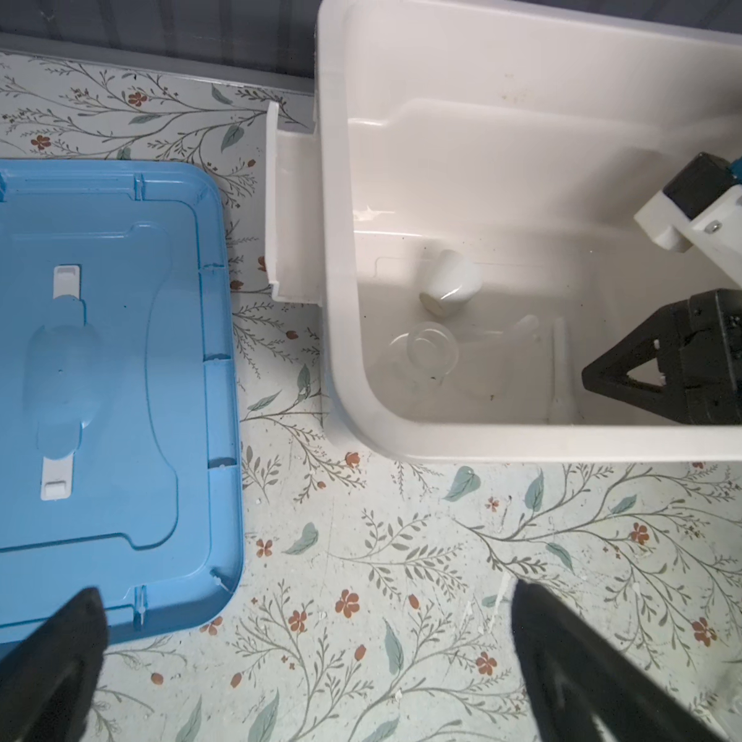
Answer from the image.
Where along the depth axis is the white bin at (x=551, y=443), counting from the camera? A rough figure will do.
6 inches
Exercise: find the lateral displacement from the fingertips to the white bin at (x=551, y=443). A rough figure will do.
right: 4 inches
